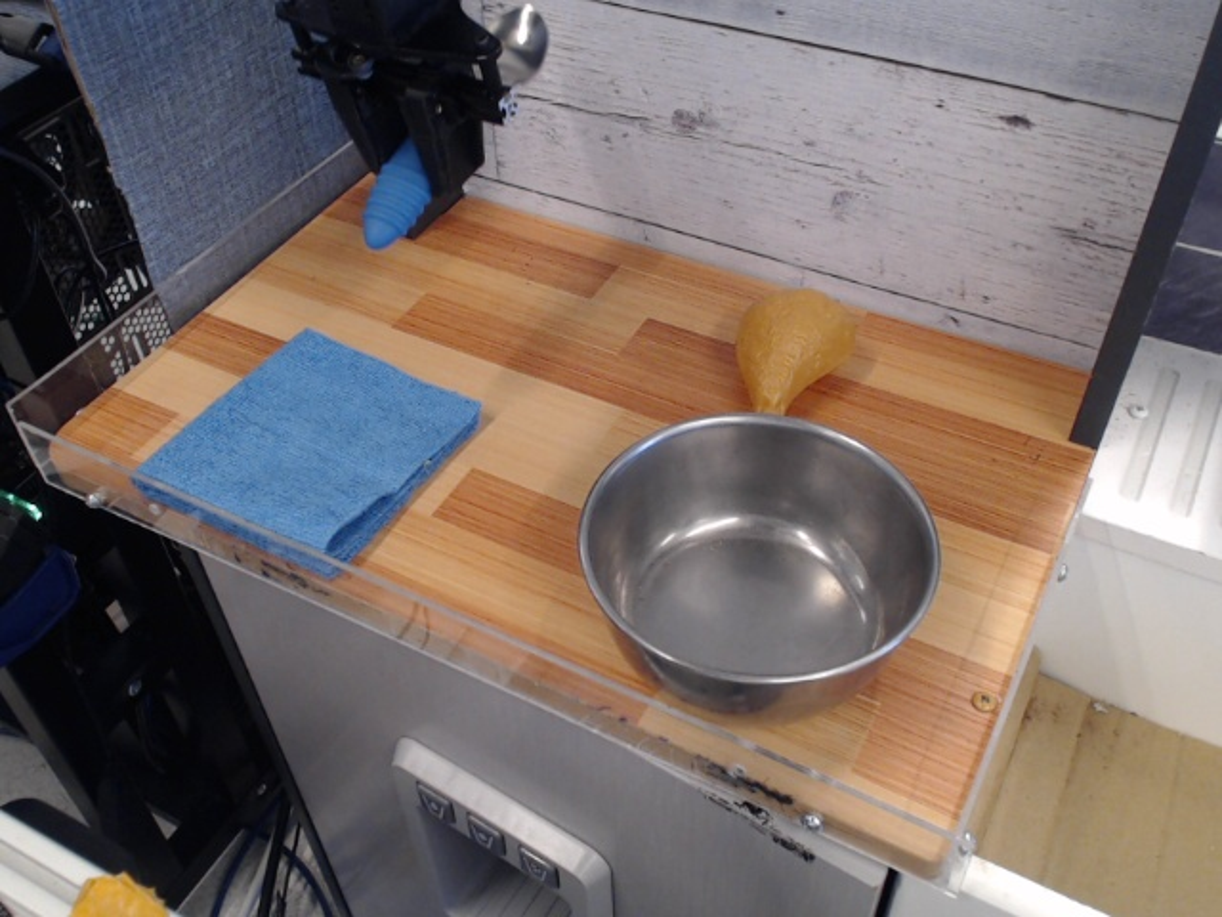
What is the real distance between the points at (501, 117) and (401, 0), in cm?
5.1
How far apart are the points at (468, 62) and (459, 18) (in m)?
0.026
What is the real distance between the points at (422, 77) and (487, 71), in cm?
3.6
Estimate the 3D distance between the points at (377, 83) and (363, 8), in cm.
4.1
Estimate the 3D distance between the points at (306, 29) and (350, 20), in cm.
3.2
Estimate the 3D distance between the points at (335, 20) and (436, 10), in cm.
3.6
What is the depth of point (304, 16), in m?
0.431
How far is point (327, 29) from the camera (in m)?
0.422
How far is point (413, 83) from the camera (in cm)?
42.5
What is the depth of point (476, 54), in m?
0.397
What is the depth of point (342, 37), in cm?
41.7
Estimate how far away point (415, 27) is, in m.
0.413
